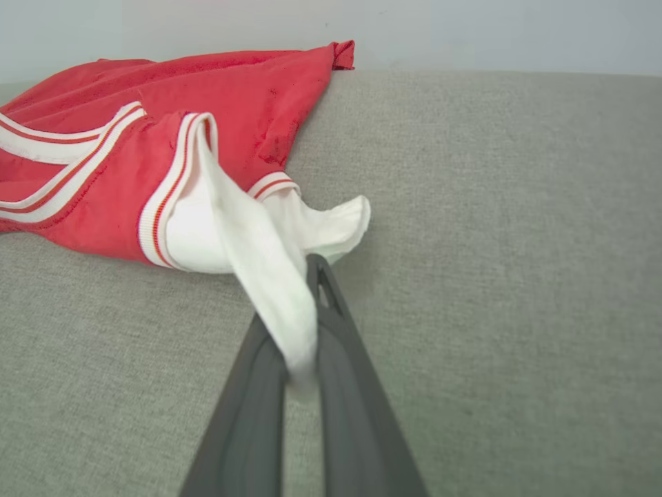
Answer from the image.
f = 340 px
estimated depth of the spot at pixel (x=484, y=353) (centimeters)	15.2
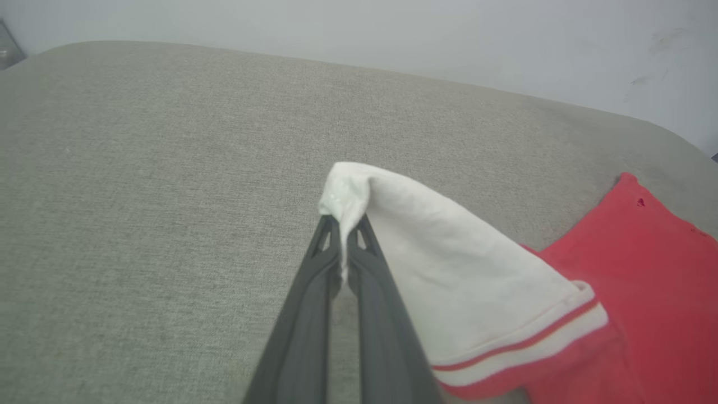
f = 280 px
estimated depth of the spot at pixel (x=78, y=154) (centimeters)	20.3
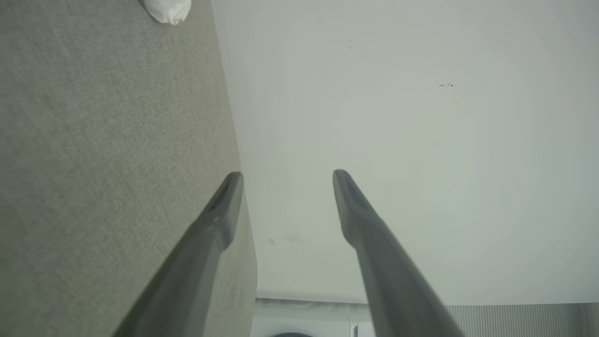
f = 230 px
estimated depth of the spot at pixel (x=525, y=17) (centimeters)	48.7
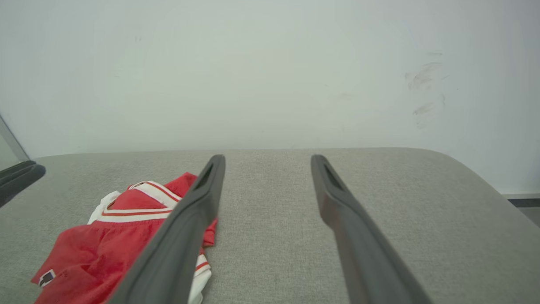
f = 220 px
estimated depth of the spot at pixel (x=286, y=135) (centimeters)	64.7
